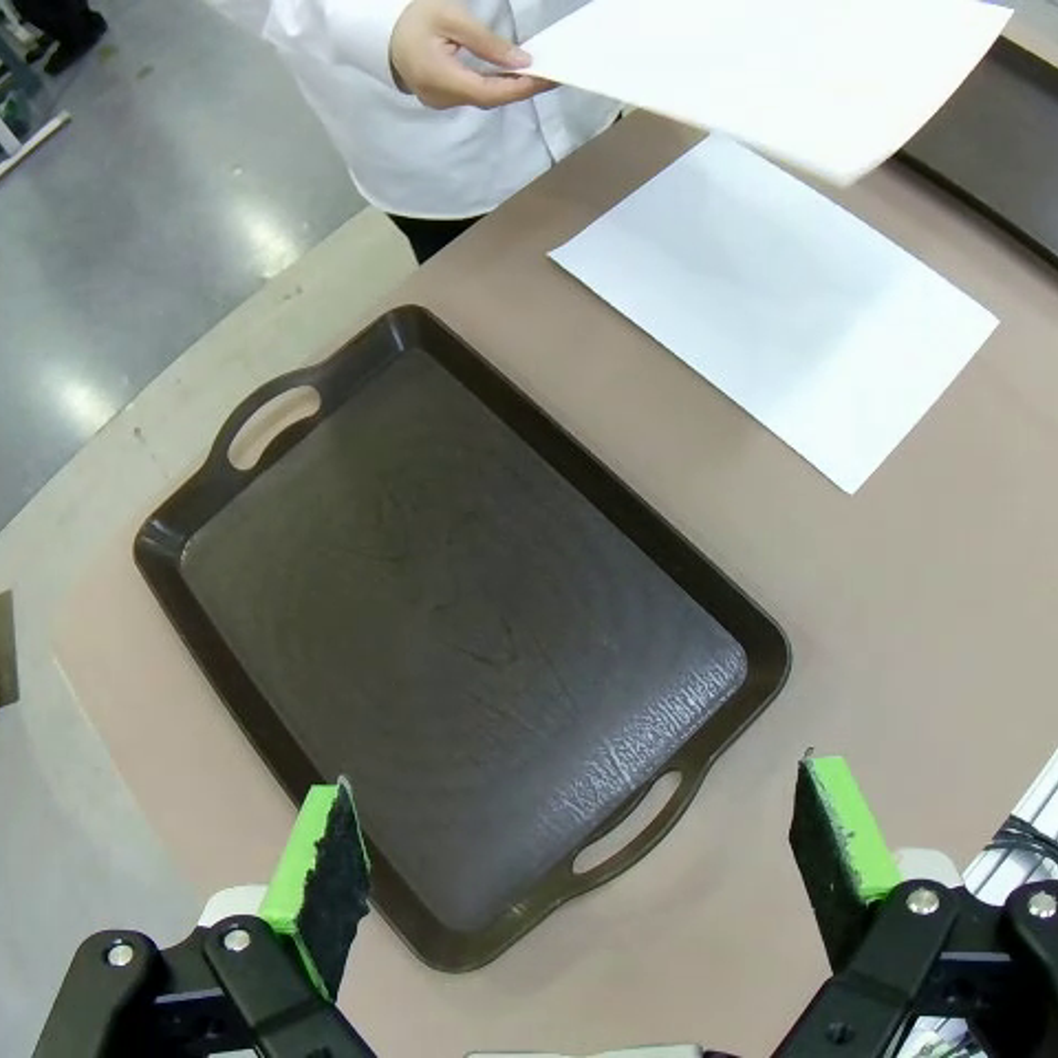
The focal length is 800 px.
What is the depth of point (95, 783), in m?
1.401
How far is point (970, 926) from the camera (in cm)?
8.2
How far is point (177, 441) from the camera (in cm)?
167.7
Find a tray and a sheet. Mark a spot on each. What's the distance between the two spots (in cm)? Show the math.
Tray: pixel (428, 605), depth ~ 52.1 cm
Sheet: pixel (790, 303), depth ~ 57.1 cm
Gap across the image ~ 34.7 cm
Depth gap = 57.1 - 52.1 = 5.0 cm
Straight-line distance = sqrt(gap across the image**2 + depth gap**2) = sqrt(34.7**2 + 5.0**2) = 35.1 cm
